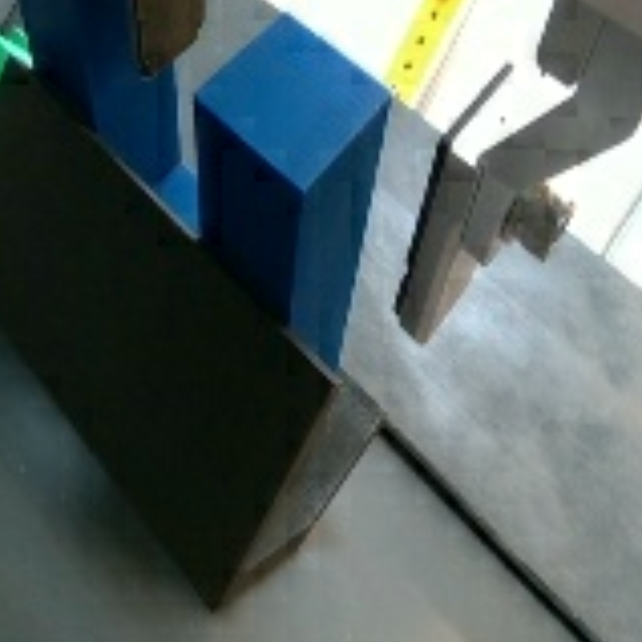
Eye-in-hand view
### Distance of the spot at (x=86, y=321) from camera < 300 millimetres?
yes

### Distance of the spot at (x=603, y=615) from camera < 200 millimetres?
no

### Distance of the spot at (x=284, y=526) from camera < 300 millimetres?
yes

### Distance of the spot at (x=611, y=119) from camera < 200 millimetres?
yes

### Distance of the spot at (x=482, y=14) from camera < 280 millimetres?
no

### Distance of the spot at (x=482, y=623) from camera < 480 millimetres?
yes

